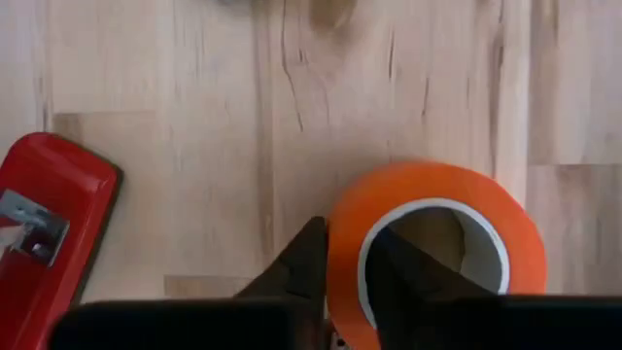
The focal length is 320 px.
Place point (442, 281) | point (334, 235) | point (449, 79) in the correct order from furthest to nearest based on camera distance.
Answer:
point (449, 79), point (334, 235), point (442, 281)

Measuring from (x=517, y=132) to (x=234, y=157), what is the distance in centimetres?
10.3

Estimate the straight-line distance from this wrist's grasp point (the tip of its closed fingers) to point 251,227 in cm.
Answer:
3.8

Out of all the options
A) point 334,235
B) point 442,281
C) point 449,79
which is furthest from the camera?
point 449,79

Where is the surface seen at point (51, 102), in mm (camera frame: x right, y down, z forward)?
(-108, -29, 127)

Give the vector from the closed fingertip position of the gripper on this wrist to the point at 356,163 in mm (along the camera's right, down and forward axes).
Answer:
(4, -22, 8)

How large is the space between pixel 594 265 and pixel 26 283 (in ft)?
0.66

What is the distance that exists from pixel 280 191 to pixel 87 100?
0.09 meters

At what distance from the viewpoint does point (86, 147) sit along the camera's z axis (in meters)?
0.13

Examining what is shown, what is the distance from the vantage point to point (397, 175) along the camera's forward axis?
0.09 m

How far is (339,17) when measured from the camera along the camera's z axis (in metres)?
0.12

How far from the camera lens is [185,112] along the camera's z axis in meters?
0.12

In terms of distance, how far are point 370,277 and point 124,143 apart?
0.351 feet

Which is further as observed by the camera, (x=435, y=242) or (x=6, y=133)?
(x=6, y=133)

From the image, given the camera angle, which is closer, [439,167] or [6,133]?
[439,167]

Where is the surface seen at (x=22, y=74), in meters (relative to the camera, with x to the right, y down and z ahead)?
(-0.120, -0.041, 0.128)

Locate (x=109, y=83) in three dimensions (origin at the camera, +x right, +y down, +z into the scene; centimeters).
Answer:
(-8.3, -3.6, 12.5)

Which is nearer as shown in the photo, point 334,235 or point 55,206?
point 334,235

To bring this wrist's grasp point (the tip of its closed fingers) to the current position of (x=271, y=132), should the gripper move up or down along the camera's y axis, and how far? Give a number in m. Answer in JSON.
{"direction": "up", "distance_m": 0.034}

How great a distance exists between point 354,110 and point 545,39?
0.231 feet

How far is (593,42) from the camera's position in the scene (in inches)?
4.23

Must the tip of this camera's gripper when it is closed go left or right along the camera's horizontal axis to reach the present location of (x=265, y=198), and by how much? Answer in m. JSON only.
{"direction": "left", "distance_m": 0.030}

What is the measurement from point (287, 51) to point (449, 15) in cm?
5.9

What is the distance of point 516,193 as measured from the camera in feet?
0.37

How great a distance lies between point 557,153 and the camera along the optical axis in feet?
0.36

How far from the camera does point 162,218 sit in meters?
0.12

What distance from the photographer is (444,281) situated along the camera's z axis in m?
0.06
